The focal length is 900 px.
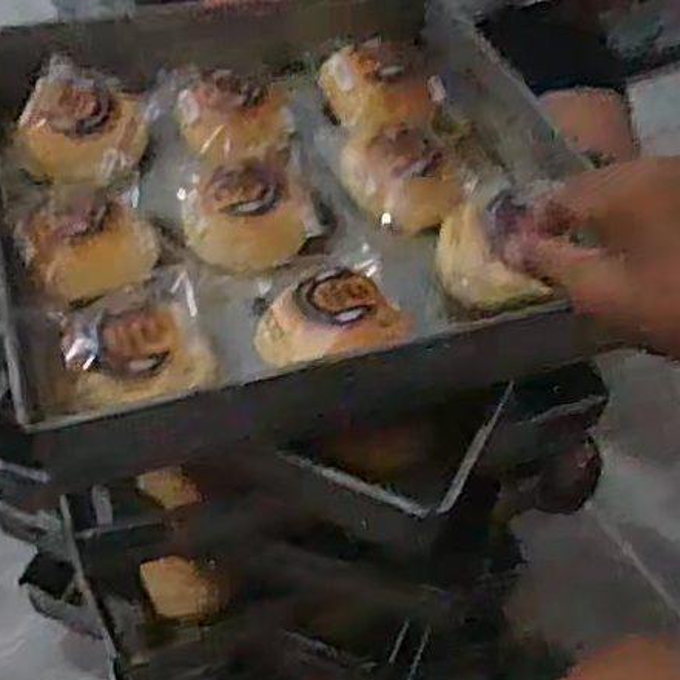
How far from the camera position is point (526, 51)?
3.384 feet

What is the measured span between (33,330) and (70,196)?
3.96 inches

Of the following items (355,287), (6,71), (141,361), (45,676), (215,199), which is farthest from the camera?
(45,676)

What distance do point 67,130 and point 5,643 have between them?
613 millimetres

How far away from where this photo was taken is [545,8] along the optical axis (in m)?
1.005

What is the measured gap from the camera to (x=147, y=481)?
66.4cm

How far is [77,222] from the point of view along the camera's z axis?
1.943ft

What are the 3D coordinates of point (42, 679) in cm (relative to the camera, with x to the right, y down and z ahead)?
(-32.6, 37.2, 96.9)

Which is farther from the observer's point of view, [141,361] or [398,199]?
[398,199]

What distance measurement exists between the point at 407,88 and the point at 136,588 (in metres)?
0.483

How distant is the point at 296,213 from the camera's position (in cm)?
65.5

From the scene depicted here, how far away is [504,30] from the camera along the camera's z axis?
103.0 cm

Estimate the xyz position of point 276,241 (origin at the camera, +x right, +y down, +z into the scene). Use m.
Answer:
(-0.046, -0.071, 0.651)

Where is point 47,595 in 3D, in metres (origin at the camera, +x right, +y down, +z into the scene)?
(-0.314, 0.274, 0.951)

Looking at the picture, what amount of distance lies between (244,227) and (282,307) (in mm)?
89

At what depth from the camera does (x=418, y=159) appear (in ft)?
2.229

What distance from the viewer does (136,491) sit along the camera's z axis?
2.186 feet

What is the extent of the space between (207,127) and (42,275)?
19.9cm

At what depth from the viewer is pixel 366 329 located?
22.64 inches

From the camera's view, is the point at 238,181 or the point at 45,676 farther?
the point at 45,676

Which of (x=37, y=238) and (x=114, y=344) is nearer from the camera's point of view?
(x=114, y=344)

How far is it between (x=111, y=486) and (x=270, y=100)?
328 mm

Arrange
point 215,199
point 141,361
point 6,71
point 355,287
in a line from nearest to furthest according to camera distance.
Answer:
point 141,361 < point 355,287 < point 215,199 < point 6,71
